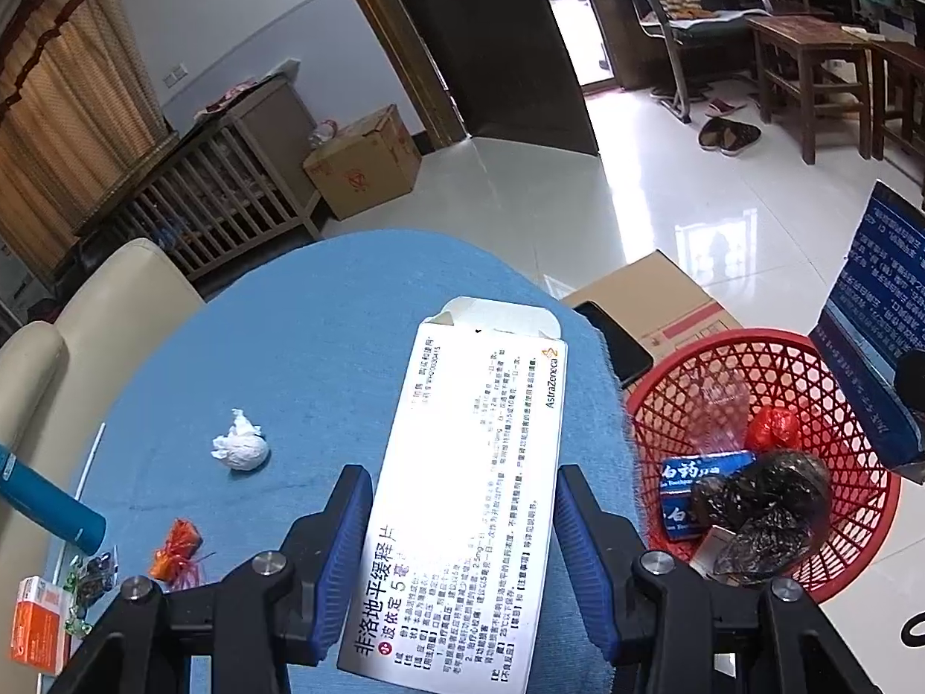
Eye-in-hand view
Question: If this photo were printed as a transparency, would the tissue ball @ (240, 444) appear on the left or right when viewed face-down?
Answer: Right

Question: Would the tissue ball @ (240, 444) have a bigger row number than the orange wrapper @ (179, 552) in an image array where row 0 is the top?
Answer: No

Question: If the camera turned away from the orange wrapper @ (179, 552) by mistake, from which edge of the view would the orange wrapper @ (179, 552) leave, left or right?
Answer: Left

